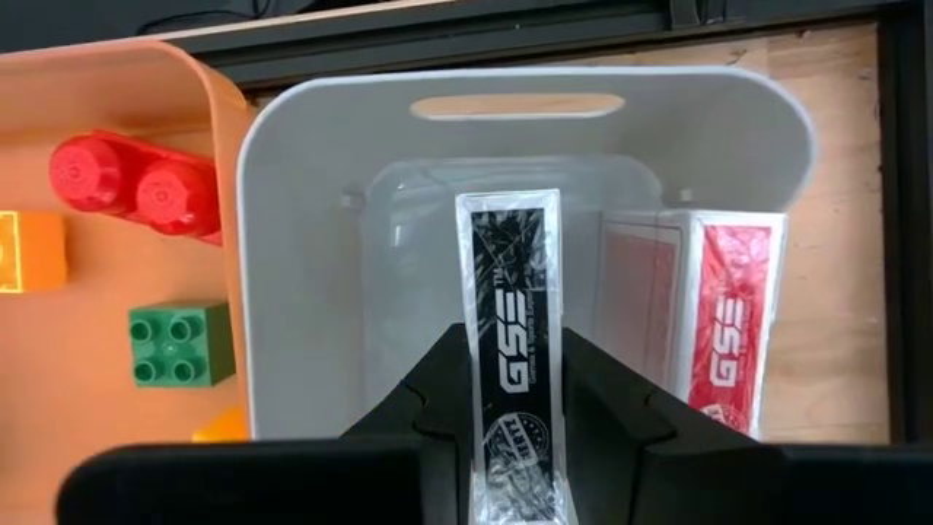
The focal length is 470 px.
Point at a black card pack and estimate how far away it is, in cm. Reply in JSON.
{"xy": [506, 220], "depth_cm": 8.1}
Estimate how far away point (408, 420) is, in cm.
6.3
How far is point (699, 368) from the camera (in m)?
0.101
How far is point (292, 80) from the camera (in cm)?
17.8
